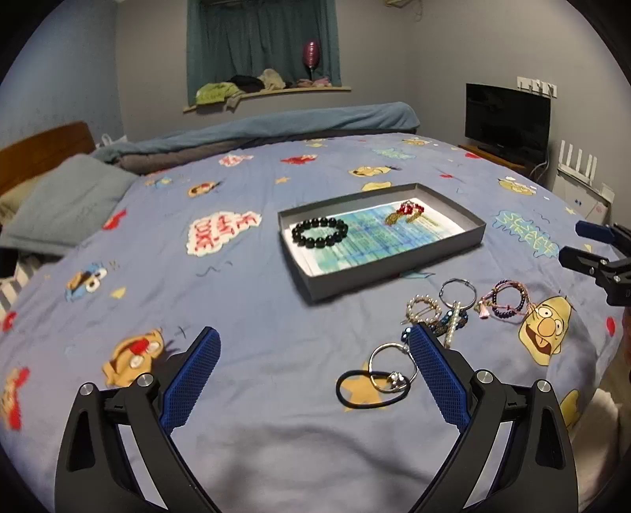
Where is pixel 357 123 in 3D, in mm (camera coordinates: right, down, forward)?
(220, -721, 1120)

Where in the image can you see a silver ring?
(410, 375)

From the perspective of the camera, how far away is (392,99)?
2.091 m

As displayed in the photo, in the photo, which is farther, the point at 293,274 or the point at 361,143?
the point at 361,143

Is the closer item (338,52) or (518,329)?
(518,329)

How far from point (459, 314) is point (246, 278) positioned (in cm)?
26.8

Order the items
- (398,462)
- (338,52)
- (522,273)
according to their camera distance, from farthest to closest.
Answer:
(338,52), (522,273), (398,462)

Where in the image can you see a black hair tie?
(347,395)

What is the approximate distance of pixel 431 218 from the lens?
403mm

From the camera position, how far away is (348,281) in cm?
27.2

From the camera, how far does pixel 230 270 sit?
13.18 inches

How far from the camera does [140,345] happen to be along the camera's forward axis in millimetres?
224

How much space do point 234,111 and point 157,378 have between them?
7.854ft

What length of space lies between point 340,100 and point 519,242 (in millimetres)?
2332

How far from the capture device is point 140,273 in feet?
1.105

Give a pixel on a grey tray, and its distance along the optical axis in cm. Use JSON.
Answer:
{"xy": [477, 233], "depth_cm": 30.9}

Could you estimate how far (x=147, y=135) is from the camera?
5.493 feet

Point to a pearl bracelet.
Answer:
[424, 308]

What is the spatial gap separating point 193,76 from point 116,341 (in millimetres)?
2375

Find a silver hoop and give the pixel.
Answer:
(458, 298)

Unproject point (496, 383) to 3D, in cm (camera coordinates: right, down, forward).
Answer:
(6.1, 4.2, 5.7)

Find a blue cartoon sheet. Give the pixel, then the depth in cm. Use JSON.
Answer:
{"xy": [256, 316], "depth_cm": 26.6}

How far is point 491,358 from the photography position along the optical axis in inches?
7.05
